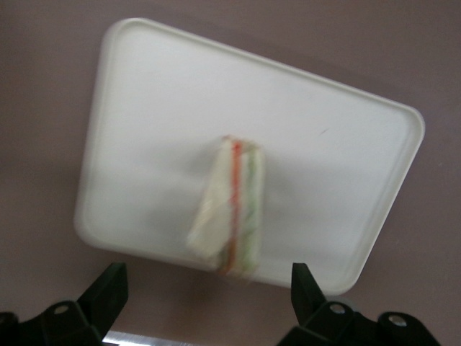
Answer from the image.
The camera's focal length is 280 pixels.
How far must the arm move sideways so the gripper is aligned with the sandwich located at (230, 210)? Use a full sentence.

To line the gripper up with the sandwich located at (230, 210), it needs to move 1.1 centimeters to the right.

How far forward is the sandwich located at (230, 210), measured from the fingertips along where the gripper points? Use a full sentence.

Depth-wise, along the approach, the sandwich located at (230, 210) lies in front of the fingers by 15.2 centimeters.

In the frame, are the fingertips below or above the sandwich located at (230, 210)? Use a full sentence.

The fingertips appear below the sandwich located at (230, 210) in the frame.

